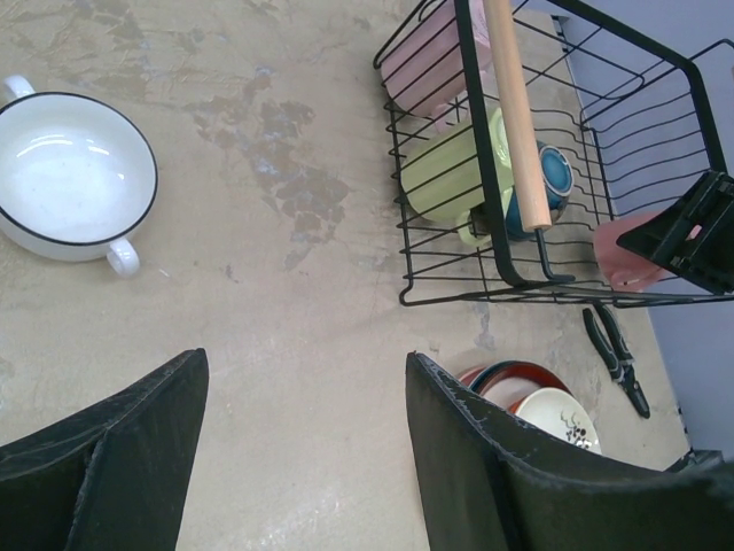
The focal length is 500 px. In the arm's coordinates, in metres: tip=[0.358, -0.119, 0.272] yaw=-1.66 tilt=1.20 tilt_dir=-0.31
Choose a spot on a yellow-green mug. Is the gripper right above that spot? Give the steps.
Yellow-green mug: pixel (439, 171)
Where the gripper would land: (147, 401)
Gap right in the picture: about 0.227 m
Gap up in the picture: about 0.213 m
Picture right, in the arm's axes = (cos(yaw), sin(yaw)) = (cos(-1.66), sin(-1.66)) = (-0.089, -0.996)
Picture up, in the arm's axes = (-sin(yaw), cos(yaw)) = (0.996, -0.089)
Move = gap right * picture right + gap up * picture up = 0.227 * (-0.089, -0.996) + 0.213 * (0.996, -0.089) = (0.192, -0.245) m
Goal = tip + move = (0.358, -0.119) + (0.192, -0.245) = (0.550, -0.364) m
Length of the move = sqrt(0.192^2 + (-0.245)^2) = 0.311 m
Lined up (within 0.02 m)? 0.311 >= 0.02, so no
